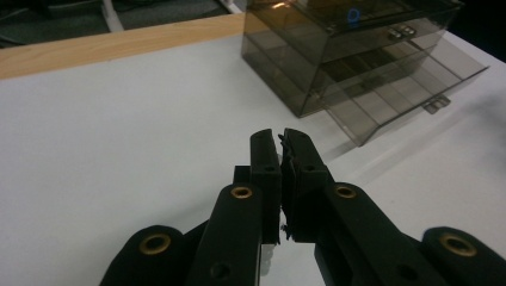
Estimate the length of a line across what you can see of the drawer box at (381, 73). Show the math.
True size: about 28.3 cm
Edge pixels: (257, 73), (477, 73)
Size in pixels = 477 - 257 = 220 px
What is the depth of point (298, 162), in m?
0.082
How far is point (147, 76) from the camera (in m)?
0.303
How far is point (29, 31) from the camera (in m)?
1.264
